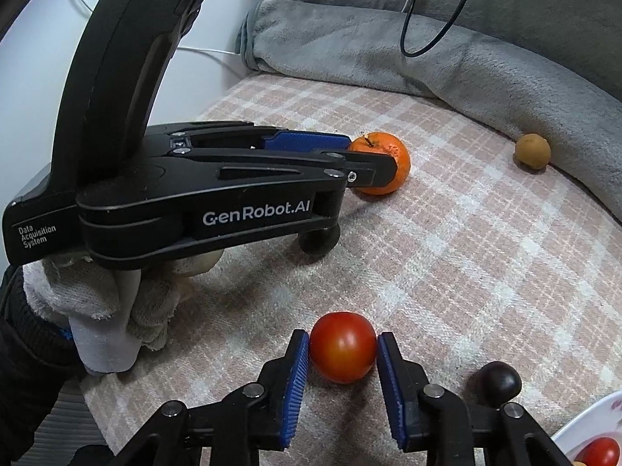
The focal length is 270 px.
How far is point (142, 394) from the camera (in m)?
0.14
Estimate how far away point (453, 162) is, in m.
0.17
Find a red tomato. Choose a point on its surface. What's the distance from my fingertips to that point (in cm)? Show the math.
Where the fingertips would meet: at (341, 344), depth ~ 12.9 cm
Red tomato: at (343, 354), depth ~ 11.1 cm
Forward = object depth - fingertip depth = 11.1 - 12.9 = -1.8 cm
Right of the fingertips ~ 0.1 cm
Down from the fingertips ~ -0.1 cm
Total distance = sqrt(forward**2 + right**2 + down**2) = sqrt((-1.8)**2 + 0.1**2 + (-0.1)**2) = 1.8 cm
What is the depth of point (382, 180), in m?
0.14
